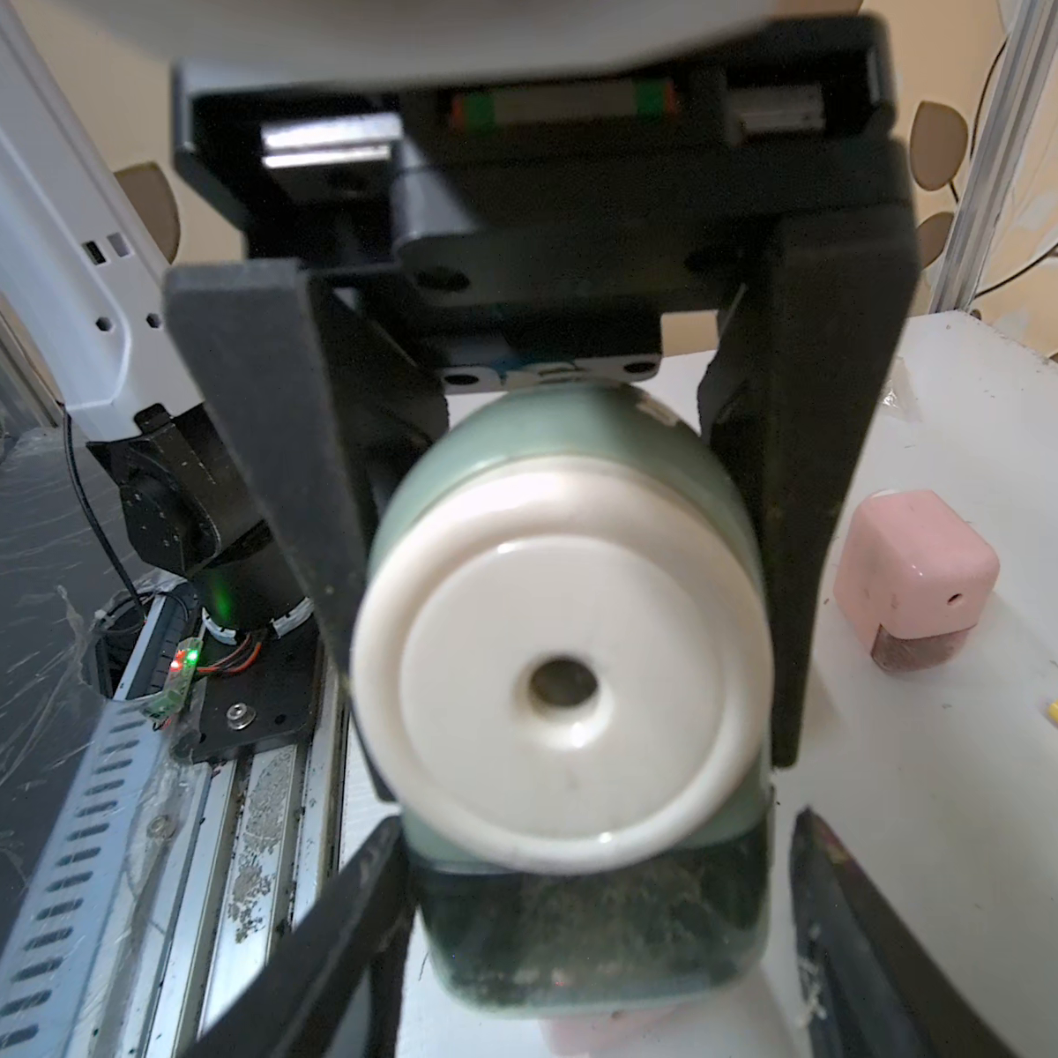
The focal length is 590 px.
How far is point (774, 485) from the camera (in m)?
0.09
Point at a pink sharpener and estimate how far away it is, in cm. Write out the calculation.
Position in the image: (915, 578)
Endpoints: (856, 633), (963, 520)
Size in the image = √((963 − 856)² + (633 − 520)²) = 156 px
True size ≈ 8.4 cm
Distance from the camera = focal length × true size ÷ size in the image = 590 × 8.4 ÷ 156 = 31.8 cm
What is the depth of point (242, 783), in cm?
31.7
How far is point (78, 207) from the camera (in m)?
0.24
